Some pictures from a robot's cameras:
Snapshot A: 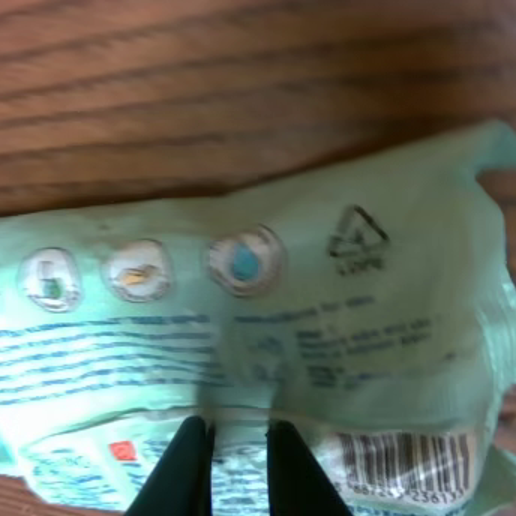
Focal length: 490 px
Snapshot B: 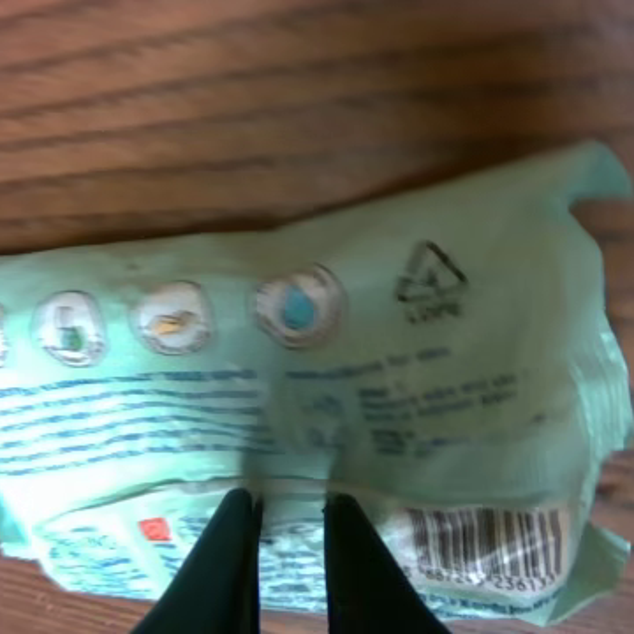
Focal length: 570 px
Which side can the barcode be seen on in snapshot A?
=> Right
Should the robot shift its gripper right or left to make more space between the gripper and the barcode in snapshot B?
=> Left
